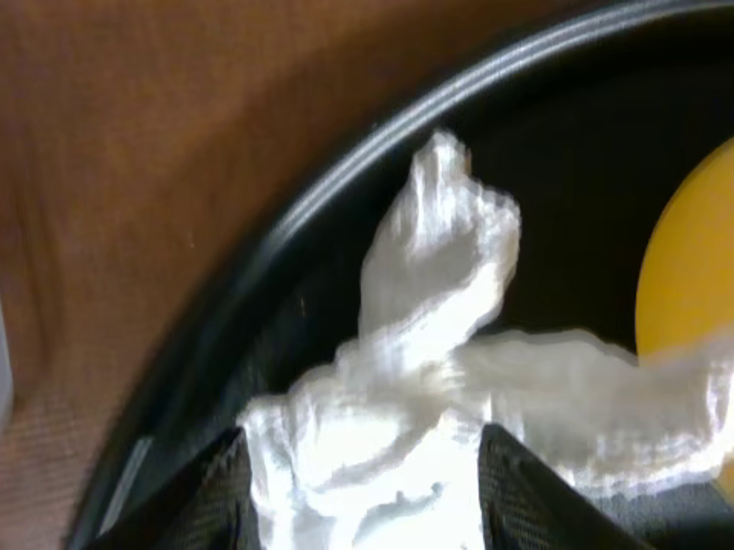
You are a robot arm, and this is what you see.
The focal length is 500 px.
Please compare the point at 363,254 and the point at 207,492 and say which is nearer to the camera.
point at 207,492

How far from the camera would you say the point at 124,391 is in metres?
0.123

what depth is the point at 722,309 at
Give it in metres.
0.087

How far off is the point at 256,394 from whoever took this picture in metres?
0.122

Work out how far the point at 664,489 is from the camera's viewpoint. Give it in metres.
0.133

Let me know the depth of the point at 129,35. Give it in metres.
0.123

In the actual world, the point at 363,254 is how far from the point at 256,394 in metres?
0.044

